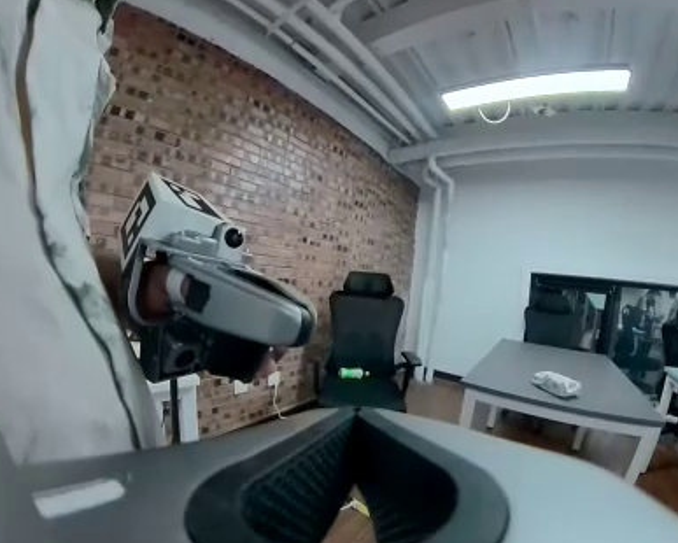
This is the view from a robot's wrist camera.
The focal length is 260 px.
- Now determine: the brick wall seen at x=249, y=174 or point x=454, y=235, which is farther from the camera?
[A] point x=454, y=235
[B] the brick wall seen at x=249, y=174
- [A]
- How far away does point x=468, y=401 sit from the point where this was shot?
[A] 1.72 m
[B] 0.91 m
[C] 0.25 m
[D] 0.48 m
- [B]
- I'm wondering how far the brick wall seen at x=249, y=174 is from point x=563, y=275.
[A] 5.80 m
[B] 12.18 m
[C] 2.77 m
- [C]
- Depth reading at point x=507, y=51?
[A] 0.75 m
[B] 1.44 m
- [B]
